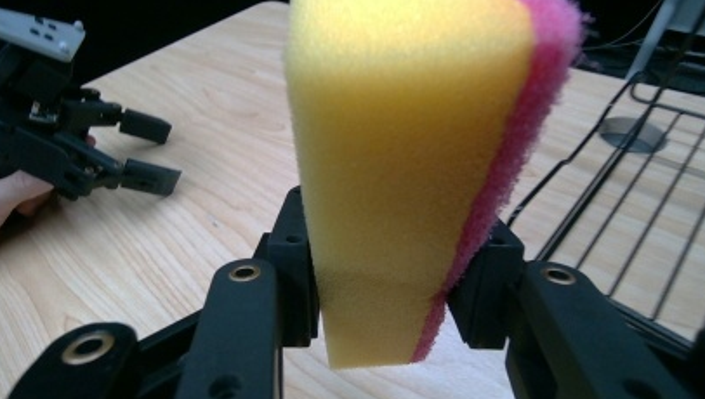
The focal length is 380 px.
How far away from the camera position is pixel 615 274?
224 millimetres

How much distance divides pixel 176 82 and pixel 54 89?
8.48 inches

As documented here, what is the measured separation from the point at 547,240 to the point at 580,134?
124 millimetres

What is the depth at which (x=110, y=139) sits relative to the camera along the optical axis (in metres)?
0.378

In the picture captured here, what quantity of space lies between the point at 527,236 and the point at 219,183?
23.9 cm

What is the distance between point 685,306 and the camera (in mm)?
207

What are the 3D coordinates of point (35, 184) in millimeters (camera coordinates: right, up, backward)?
(-226, 11, -265)

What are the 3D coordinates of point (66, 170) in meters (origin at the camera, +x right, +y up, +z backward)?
(-0.190, 0.019, -0.248)

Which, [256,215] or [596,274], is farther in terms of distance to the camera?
[256,215]

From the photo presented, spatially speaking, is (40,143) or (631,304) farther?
(40,143)

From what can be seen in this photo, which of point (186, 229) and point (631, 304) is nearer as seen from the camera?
point (631, 304)

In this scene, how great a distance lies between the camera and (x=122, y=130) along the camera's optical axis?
33.9cm

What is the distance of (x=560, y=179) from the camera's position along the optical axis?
0.281 m

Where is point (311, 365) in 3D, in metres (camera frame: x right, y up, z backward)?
(-0.022, -0.090, -0.203)

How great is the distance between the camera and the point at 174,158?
34.7 centimetres

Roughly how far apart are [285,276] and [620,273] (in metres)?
0.229

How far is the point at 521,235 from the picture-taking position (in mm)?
250

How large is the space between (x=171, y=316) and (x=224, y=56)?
0.369 meters

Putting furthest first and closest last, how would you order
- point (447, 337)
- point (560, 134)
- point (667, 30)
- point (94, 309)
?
point (667, 30) → point (560, 134) → point (94, 309) → point (447, 337)

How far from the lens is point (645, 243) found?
0.238 metres

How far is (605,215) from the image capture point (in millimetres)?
255

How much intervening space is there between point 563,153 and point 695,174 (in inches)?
3.40

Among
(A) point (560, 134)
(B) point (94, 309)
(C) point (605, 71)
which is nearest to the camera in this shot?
(B) point (94, 309)
